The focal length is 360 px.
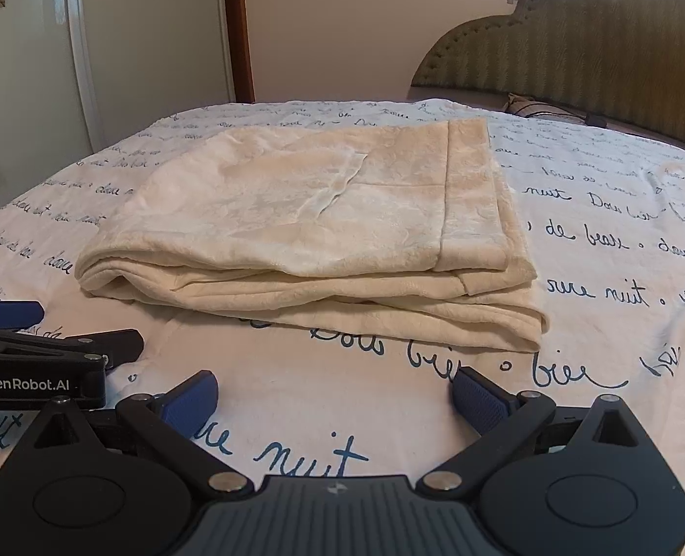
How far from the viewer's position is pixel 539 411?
80 millimetres

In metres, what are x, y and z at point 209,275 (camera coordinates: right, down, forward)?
(-0.065, -0.001, 0.173)

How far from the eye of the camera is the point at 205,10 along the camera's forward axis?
3.692ft

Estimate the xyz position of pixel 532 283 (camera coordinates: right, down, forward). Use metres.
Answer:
(0.092, 0.002, 0.160)

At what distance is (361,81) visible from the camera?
4.473 feet

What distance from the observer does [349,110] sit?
604 millimetres

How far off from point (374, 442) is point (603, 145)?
0.600 meters

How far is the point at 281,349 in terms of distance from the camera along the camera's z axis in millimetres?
163

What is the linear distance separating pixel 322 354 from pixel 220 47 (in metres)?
1.633

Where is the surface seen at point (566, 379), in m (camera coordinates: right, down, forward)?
(0.100, 0.044, 0.136)

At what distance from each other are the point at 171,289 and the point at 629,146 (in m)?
0.715

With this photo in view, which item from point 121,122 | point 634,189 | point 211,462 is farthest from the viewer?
point 121,122

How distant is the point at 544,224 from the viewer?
0.788ft

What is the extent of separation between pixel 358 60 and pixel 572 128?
3.418ft

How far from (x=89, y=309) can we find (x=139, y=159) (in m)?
0.331

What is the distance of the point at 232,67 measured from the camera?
4.614 feet

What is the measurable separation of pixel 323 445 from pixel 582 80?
151.2cm

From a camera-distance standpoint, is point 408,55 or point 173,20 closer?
point 173,20

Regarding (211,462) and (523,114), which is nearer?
(211,462)

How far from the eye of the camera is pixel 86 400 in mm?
102

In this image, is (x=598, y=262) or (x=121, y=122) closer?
(x=598, y=262)

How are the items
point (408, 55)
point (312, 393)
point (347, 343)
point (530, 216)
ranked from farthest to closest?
1. point (408, 55)
2. point (530, 216)
3. point (347, 343)
4. point (312, 393)

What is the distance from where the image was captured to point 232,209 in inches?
8.90
